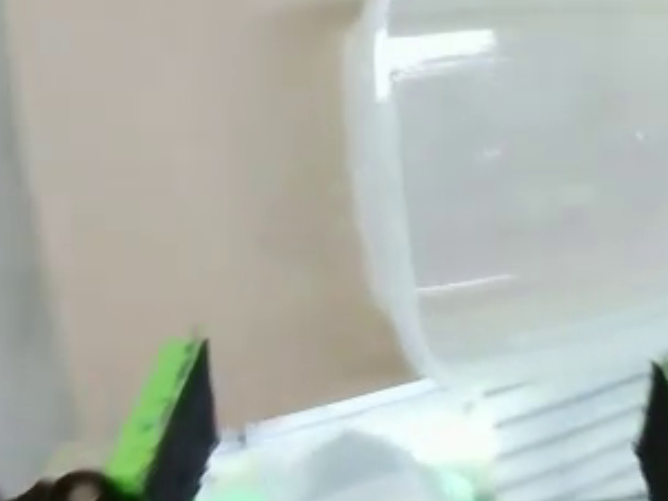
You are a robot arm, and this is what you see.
the point at (14,376) to the point at (502,308) dist (centimetres): 97.5
closest to lens, the point at (579,220) or the point at (607,469): point at (579,220)
which nearer the point at (201,216) vs the point at (36,403): point at (201,216)
Euclidean the point at (12,319)–the point at (201,216) (centimetres): 90.9
the point at (14,376) or the point at (502,308) nearer camera: point at (502,308)
depth to the point at (12,319) (centimetres): 120.3
